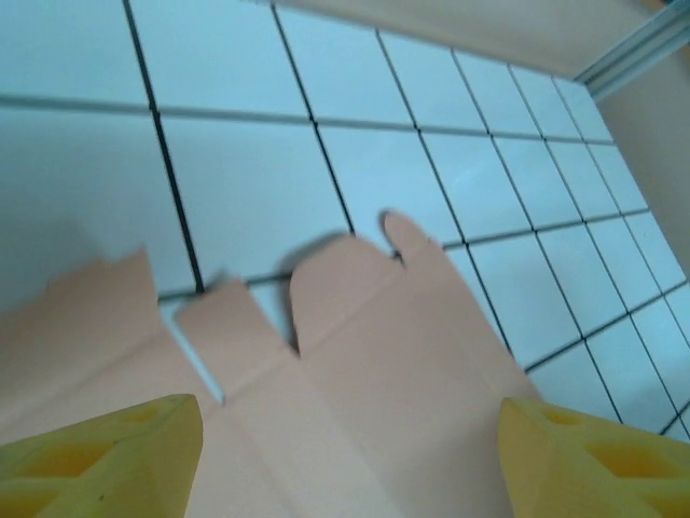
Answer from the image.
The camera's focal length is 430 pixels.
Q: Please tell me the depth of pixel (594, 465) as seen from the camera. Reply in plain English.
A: Pixel (594, 465) lies at roughly 63 millimetres from the camera.
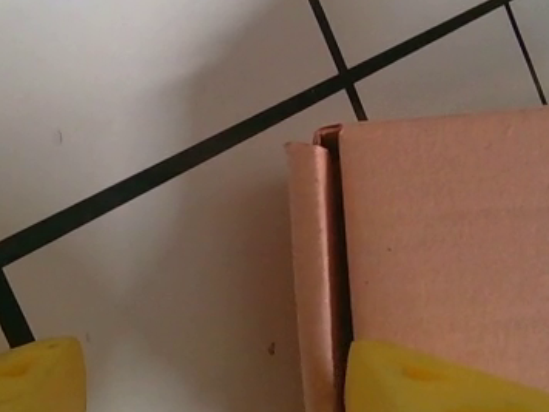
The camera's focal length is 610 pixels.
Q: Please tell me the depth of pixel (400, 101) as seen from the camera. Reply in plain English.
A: Pixel (400, 101) lies at roughly 171 millimetres from the camera.
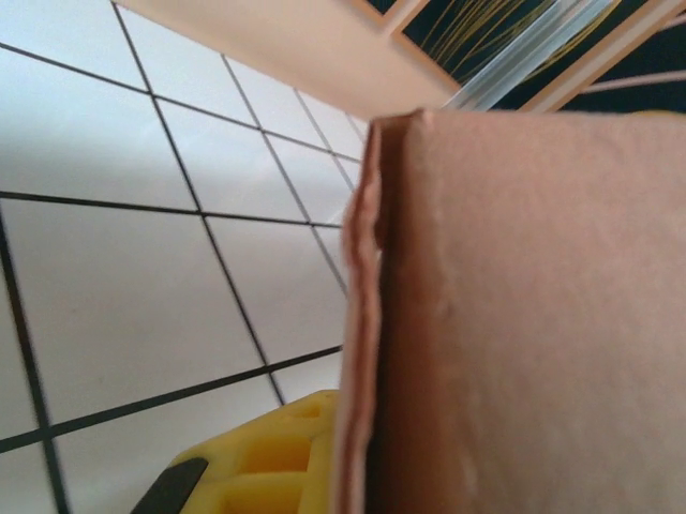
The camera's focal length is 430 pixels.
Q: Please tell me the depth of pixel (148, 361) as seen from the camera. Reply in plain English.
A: Pixel (148, 361) lies at roughly 175 millimetres from the camera.
